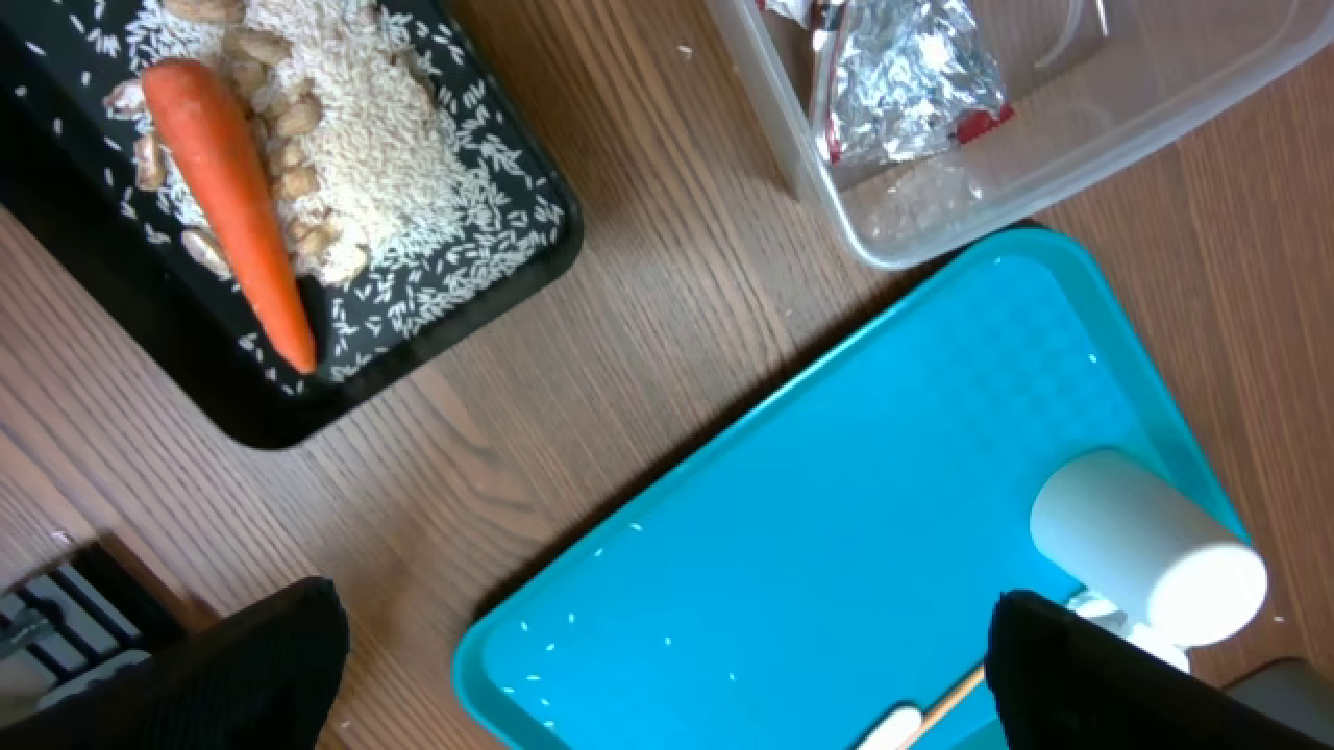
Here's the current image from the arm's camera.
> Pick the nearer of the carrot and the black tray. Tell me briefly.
The carrot is in front.
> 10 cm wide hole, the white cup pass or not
yes
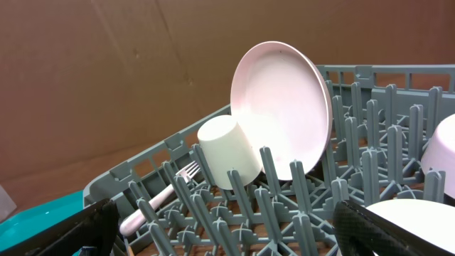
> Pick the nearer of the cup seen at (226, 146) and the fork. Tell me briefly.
The cup is in front.
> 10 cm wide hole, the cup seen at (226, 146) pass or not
yes
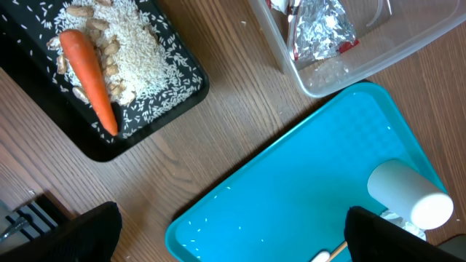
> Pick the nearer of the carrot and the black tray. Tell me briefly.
The carrot is in front.
